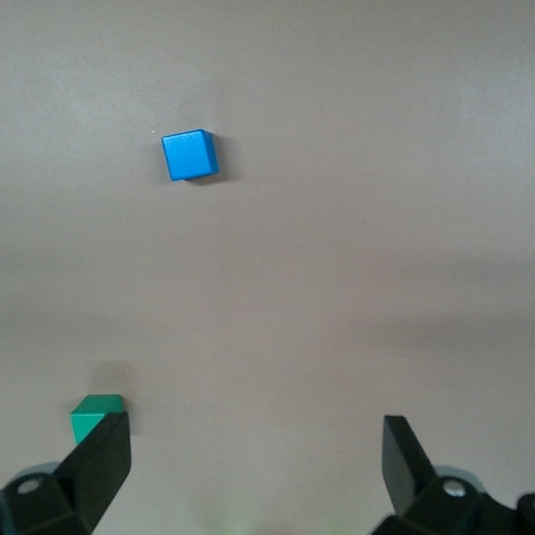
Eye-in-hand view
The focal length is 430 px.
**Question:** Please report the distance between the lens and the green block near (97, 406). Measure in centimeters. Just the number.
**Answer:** 59.1

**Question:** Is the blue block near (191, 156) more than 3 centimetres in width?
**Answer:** Yes.

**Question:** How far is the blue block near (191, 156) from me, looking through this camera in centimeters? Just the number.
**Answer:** 48.4

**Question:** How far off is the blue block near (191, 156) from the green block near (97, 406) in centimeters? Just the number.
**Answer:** 36.7

